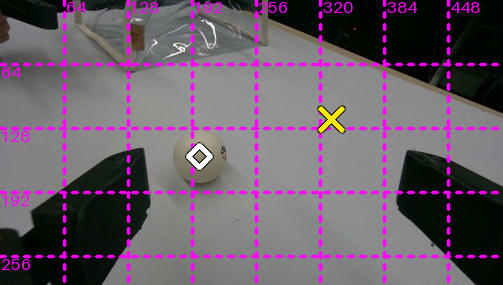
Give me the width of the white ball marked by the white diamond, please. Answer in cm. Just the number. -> 3.8
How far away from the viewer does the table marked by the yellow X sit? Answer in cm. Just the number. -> 29.9
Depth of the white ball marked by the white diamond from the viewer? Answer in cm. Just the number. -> 17.9
